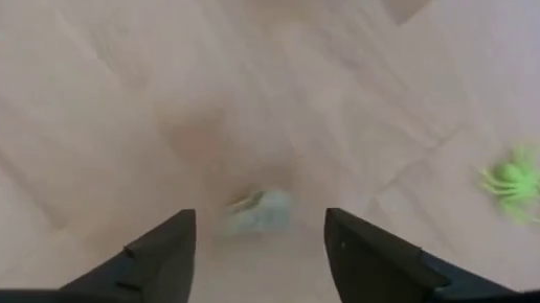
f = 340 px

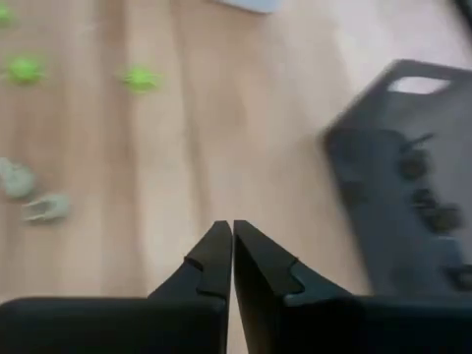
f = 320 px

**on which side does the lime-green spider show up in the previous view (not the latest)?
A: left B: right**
B

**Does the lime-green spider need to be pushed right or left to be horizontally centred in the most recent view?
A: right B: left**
A

